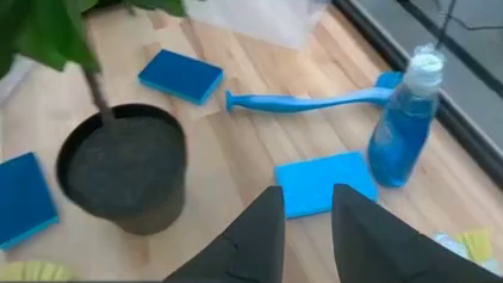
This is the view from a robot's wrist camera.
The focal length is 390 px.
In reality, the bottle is 46 mm wide.
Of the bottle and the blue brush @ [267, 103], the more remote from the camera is the blue brush.
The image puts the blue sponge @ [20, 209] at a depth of 419 mm.
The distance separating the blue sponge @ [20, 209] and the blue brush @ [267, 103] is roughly 305 mm.
